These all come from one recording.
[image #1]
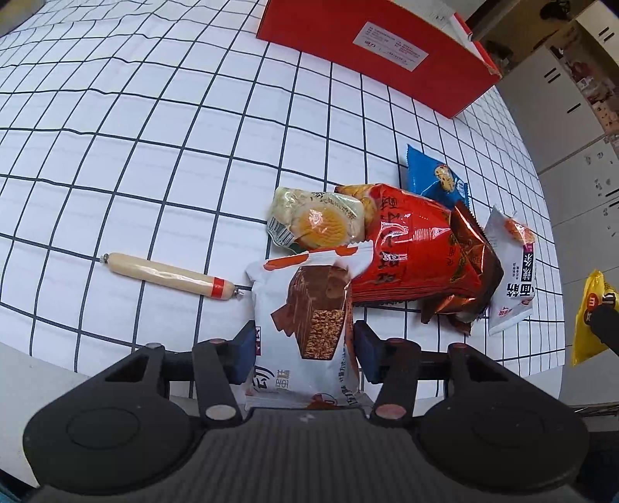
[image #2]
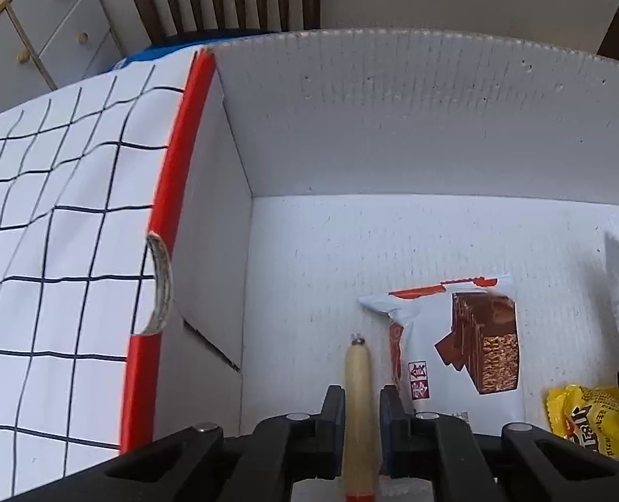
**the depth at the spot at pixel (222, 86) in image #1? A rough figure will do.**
Roughly 8 in

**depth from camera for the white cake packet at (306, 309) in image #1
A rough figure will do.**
Roughly 5 in

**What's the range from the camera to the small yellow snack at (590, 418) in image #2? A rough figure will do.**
Roughly 6 in

